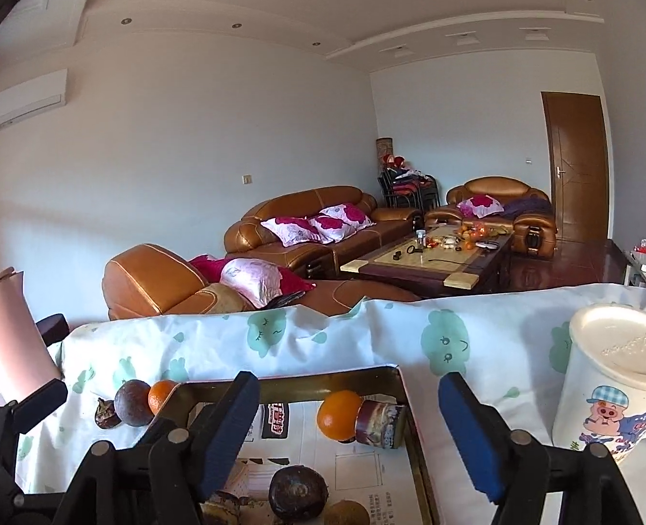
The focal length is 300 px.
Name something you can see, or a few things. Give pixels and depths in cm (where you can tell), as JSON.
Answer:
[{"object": "small brown roll", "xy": [383, 424], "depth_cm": 17.4}, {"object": "dark round fruit", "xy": [297, 493], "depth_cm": 13.5}, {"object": "orange", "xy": [339, 414], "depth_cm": 19.4}, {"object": "lidded mug", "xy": [623, 380]}, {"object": "tin", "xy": [417, 453]}, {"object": "shrivelled dark fruit", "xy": [105, 413], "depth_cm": 22.8}]

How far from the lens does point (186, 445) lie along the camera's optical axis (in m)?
0.064

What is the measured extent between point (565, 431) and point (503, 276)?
206.2 centimetres

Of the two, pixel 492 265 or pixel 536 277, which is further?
pixel 536 277

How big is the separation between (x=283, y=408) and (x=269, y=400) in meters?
0.014

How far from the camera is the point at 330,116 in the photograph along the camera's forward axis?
11.990 feet

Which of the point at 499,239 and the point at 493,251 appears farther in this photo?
the point at 499,239

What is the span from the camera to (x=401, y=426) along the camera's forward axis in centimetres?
17.3

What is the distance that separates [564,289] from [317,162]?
355.5 cm

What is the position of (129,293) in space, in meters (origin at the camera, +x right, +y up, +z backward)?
(-0.931, -0.115, -1.193)

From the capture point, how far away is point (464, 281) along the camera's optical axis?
4.134 feet

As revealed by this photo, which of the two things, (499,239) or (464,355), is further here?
(499,239)

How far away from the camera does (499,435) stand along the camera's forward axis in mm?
63

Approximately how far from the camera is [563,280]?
2.096 m

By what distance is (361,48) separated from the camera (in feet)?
10.662

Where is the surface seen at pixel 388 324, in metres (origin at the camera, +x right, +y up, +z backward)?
(0.059, -0.056, -0.262)

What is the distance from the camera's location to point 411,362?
236 millimetres

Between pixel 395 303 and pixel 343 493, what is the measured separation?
179 mm
